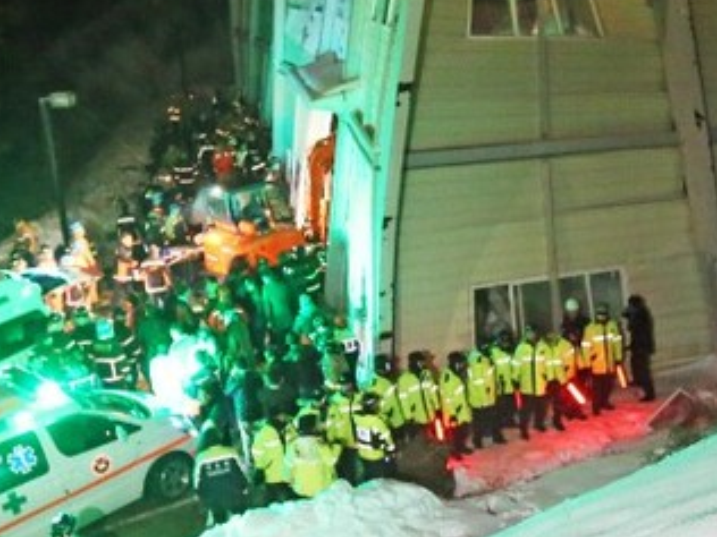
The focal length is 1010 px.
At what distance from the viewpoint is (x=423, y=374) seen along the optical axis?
11489 millimetres

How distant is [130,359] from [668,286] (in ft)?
24.8

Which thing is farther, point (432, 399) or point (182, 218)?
point (182, 218)

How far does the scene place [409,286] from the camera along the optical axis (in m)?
13.6

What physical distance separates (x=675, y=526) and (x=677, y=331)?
9.70 meters

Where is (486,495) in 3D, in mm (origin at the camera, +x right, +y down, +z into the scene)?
(1260, 2247, 10223)

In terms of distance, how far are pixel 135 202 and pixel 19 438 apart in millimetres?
17537

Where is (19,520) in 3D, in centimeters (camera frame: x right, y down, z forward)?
(-344, 256, 1011)

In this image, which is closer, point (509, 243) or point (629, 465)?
point (629, 465)

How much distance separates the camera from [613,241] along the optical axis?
1428cm

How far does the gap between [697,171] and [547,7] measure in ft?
10.1

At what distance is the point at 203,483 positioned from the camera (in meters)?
9.51

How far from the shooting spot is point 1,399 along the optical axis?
1058 cm

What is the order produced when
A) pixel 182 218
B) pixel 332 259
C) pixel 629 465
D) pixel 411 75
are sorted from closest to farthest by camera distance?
pixel 629 465
pixel 411 75
pixel 332 259
pixel 182 218

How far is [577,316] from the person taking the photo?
13198 millimetres

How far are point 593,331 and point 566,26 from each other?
4.27 m

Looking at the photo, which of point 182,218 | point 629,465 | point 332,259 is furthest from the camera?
point 182,218

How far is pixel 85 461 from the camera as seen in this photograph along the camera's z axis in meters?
10.6

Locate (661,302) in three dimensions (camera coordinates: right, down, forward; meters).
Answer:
(4.19, 0.47, 14.45)

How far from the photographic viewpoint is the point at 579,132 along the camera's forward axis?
13970 millimetres

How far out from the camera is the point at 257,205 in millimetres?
19985

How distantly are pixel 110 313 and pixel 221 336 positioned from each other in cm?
313
